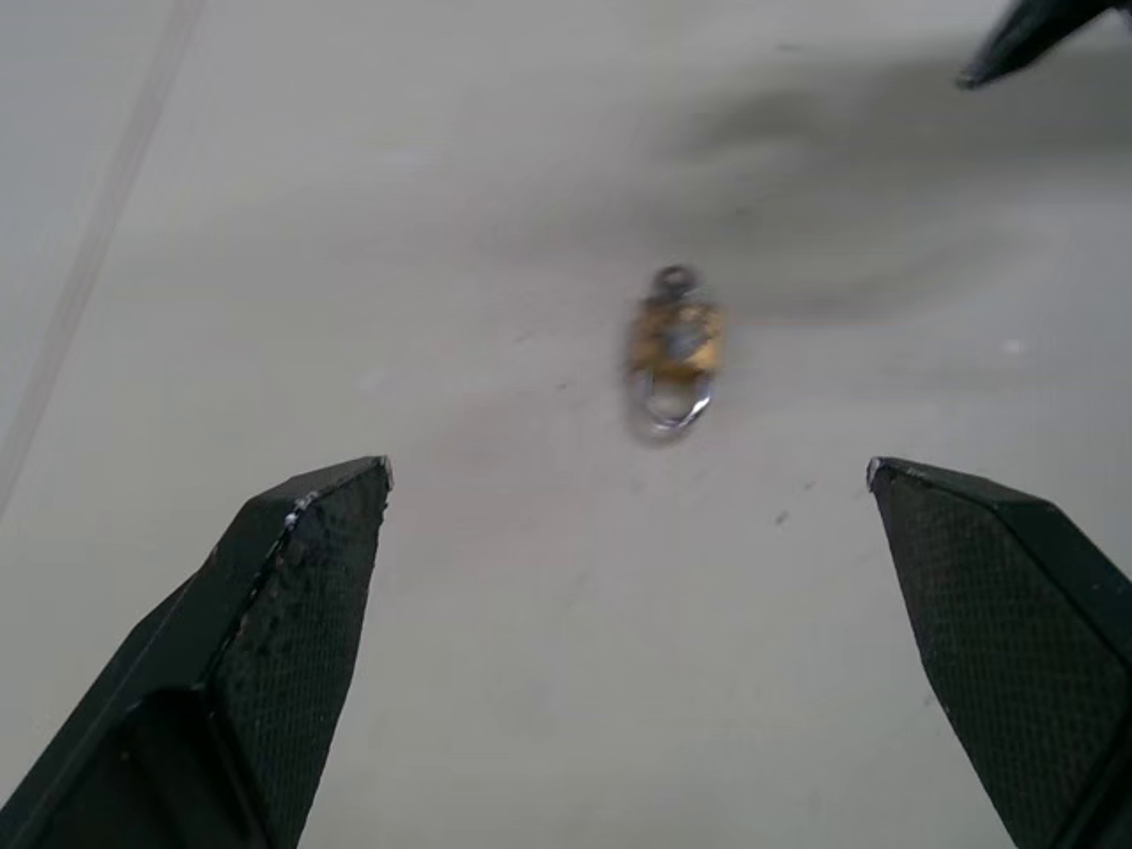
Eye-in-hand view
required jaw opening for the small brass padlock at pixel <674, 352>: 2.4 cm.
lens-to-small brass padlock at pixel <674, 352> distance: 19.2 cm.
